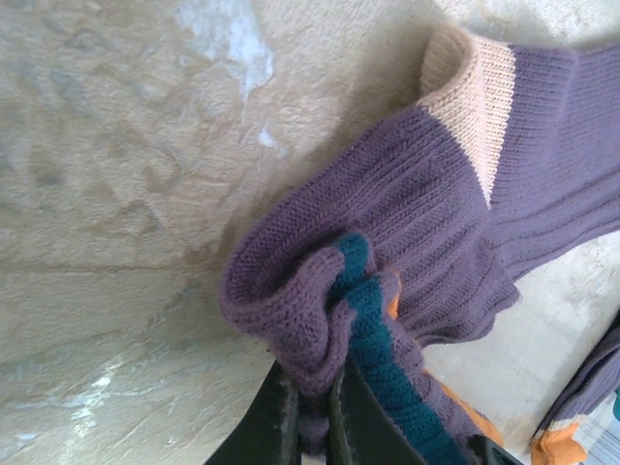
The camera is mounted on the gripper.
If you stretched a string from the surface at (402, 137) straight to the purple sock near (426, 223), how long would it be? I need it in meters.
~0.024 meters

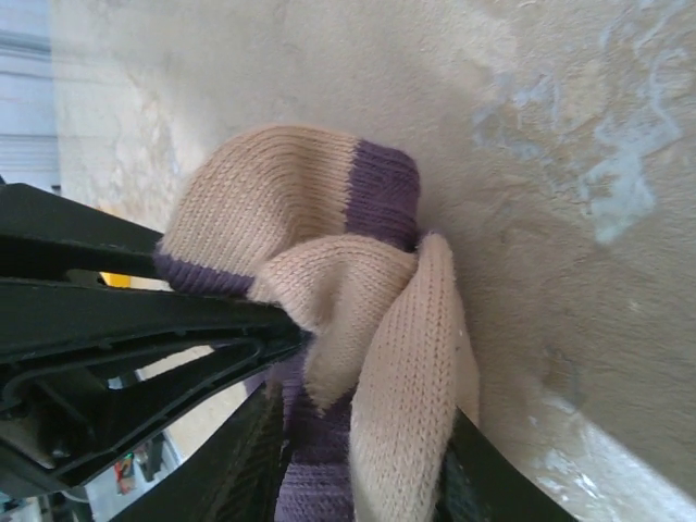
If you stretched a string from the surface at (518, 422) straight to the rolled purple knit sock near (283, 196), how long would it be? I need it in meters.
~0.079 meters

